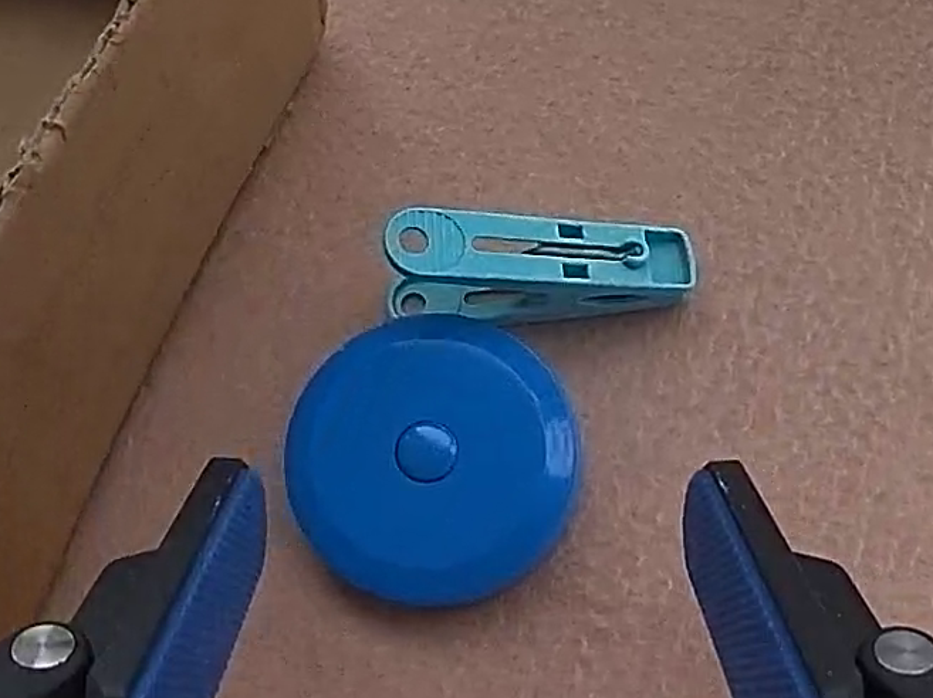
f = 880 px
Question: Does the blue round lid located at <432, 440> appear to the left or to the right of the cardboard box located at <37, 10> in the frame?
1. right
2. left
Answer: 1. right

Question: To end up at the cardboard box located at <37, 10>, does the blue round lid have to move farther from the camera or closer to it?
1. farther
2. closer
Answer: 1. farther

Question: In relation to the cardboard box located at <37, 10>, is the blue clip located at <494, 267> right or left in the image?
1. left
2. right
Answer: 2. right

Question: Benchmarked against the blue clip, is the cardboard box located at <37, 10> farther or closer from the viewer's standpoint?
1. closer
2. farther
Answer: 2. farther

